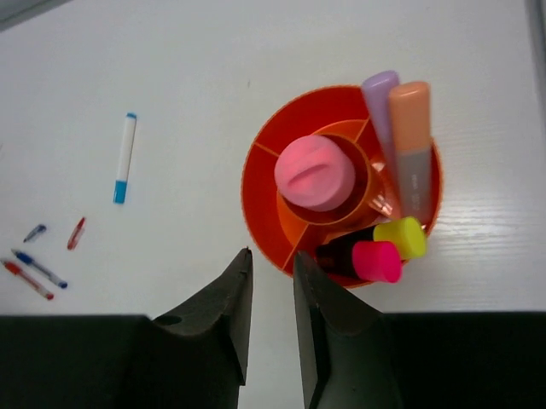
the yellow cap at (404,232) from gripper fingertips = 9 centimetres
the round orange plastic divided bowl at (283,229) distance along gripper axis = 10 centimetres
